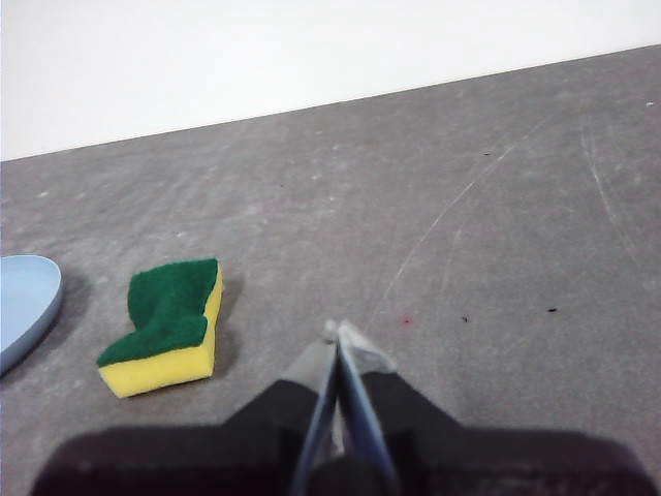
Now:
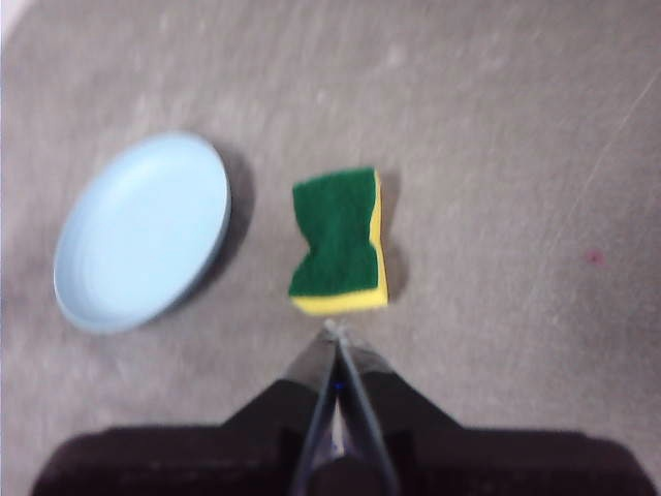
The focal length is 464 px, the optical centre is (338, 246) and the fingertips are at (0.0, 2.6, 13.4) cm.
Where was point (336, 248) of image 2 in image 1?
[164, 314]
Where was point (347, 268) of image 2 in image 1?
[172, 327]
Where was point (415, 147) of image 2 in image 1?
[260, 261]
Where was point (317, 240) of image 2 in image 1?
[146, 318]
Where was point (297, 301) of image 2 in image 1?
[107, 371]
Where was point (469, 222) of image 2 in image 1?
[302, 307]
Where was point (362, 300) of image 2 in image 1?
[181, 366]
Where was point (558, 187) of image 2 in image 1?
[376, 278]
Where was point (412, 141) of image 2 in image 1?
[258, 257]
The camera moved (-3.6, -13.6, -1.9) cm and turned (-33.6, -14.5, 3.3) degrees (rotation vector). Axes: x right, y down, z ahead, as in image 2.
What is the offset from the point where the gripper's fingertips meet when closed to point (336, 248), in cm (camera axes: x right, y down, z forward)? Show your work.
In image 1: (164, 314)
Lens distortion: small
Corrected for the turn = (164, 314) rotated by (33.6, 14.5, -3.3) degrees = (279, 38)
Parallax in y = 38 - 248 = -210 px
Pixels from centre = 38 - 246 = -208 px
Depth = (focal length × move down - pixels from centre × move ahead) / parallax = (464 × (-13.6) - (-208) × (-1.9)) / (-210) = (-6310.4 - 395.2) / (-210) = -6705.6 / (-210) = 31.9 cm
Right of the camera = (x - centre x) × depth / focal length = (336 - 338) × 31.9 / 464 = -0.1 cm
Down from the camera = (y - centre y) × depth / focal length = (248 - 246) × 31.9 / 464 = 0.1 cm
From the fingertips = (right, down, depth) - fingertips = (-0.1, 0.1, 31.9) - (0.0, 2.6, 13.4) = (-0.1, -2.5, 18.5) cm
Would closing now pinch that exact spot? no
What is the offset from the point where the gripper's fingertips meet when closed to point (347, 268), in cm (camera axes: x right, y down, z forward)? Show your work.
In image 1: (172, 327)
Lens distortion: small
Corrected for the turn = (172, 327) rotated by (33.6, 14.5, -3.3) degrees = (289, 51)
Parallax in y = 51 - 268 = -217 px
Pixels from centre = 51 - 246 = -195 px
Depth = (focal length × move down - pixels from centre × move ahead) / parallax = (464 × (-13.6) - (-195) × (-1.9)) / (-217) = (-6310.4 - 370.5) / (-217) = -6680.9 / (-217) = 30.8 cm
Right of the camera = (x - centre x) × depth / focal length = (347 - 338) × 30.8 / 464 = 0.6 cm
Down from the camera = (y - centre y) × depth / focal length = (268 - 246) × 30.8 / 464 = 1.5 cm
From the fingertips = (right, down, depth) - fingertips = (0.6, 1.5, 30.8) - (0.0, 2.6, 13.4) = (0.6, -1.1, 17.4) cm
Would closing now pinch that exact spot? no
